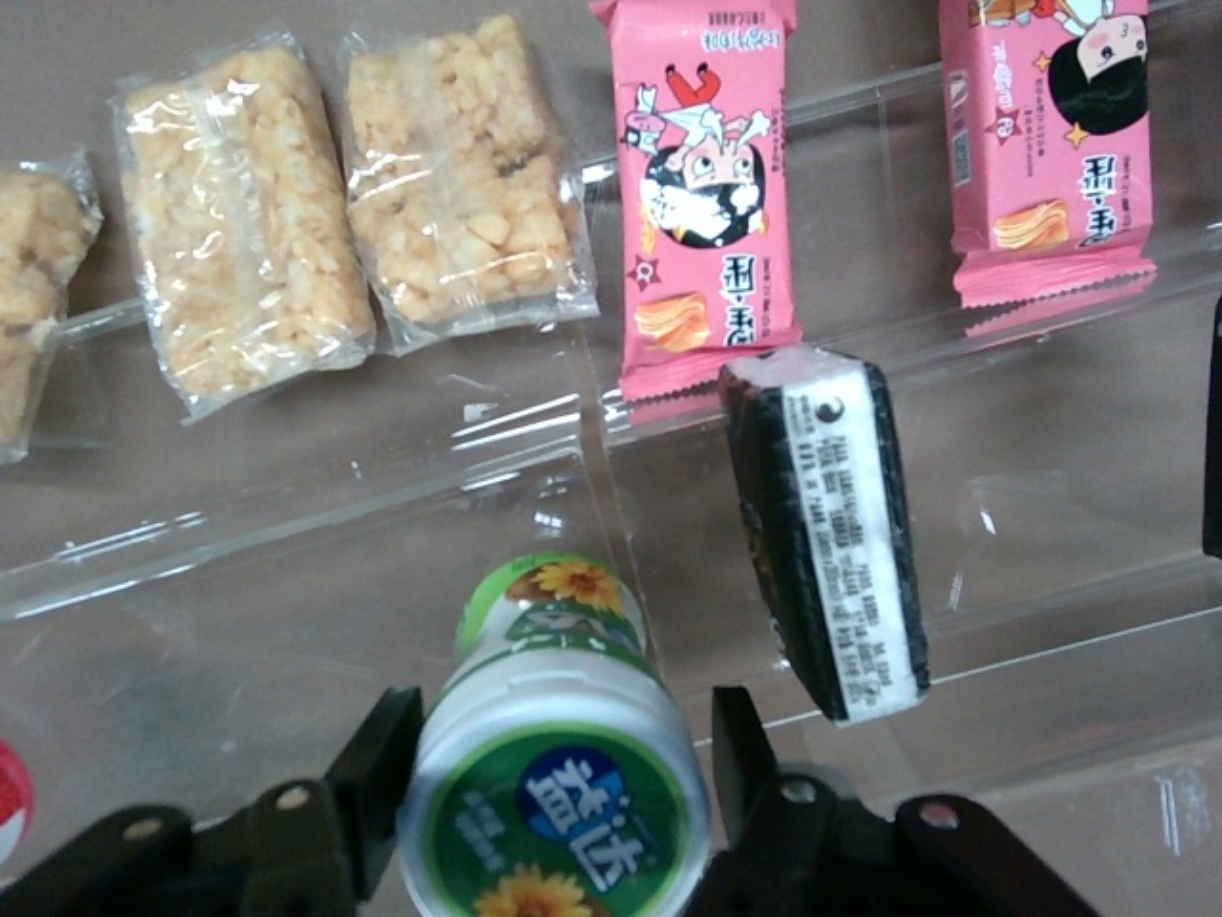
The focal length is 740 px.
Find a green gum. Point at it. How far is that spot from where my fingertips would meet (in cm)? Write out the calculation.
Where the fingertips would meet: pixel (573, 712), depth ≈ 15.5 cm
Green gum: pixel (554, 803), depth ≈ 12.1 cm
Ahead = object depth − fingertip depth = 12.1 − 15.5 = -3.4 cm
Right of the fingertips ≈ -0.1 cm
Down from the fingertips ≈ 0.3 cm
Straight-line distance = √(ahead² + right² + down²) = √((-3.4)² + (-0.1)² + 0.3²) = 3.4 cm
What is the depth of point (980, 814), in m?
0.096
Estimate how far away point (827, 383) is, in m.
0.141
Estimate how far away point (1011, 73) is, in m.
0.204
